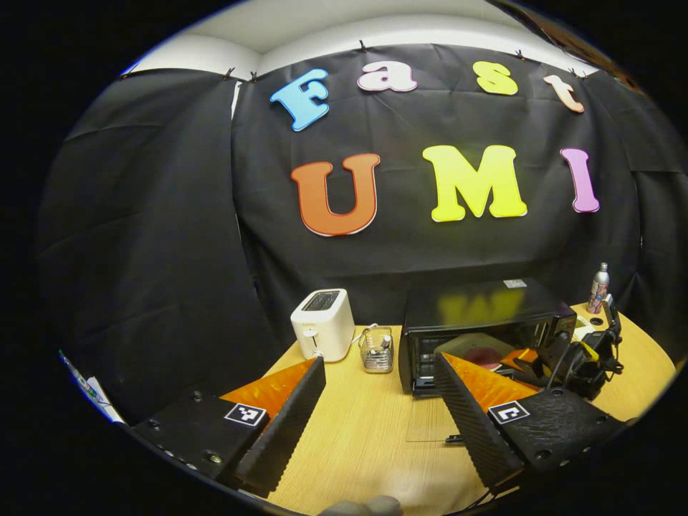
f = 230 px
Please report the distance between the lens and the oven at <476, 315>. 0.325 m from the camera.
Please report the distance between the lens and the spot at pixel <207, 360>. 0.595 m from the camera.
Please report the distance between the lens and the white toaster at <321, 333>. 0.501 m from the camera.
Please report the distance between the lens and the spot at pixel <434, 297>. 0.439 m from the camera.
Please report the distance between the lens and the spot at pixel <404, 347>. 0.341 m from the camera.
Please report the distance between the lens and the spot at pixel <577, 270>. 0.509 m from the camera.
